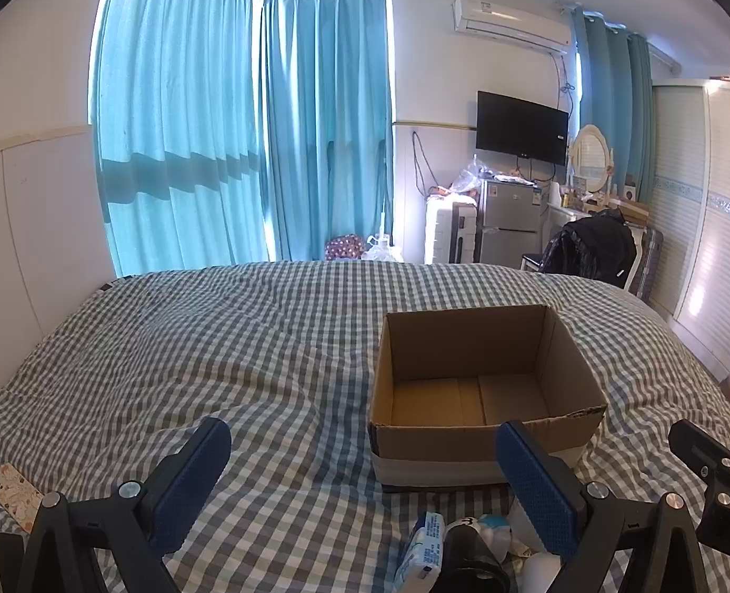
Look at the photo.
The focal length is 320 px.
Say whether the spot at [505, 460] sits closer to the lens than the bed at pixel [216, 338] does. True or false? true
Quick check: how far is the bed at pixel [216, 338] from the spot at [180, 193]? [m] It's about 1.041 meters.
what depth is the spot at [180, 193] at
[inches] Roughly 45.9 inches from the viewpoint.
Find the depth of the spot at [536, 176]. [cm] 204.5 centimeters or so.
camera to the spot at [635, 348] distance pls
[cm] The camera is 39.1 centimeters from the spot at [635, 348].
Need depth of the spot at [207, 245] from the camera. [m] That's 1.412 meters.
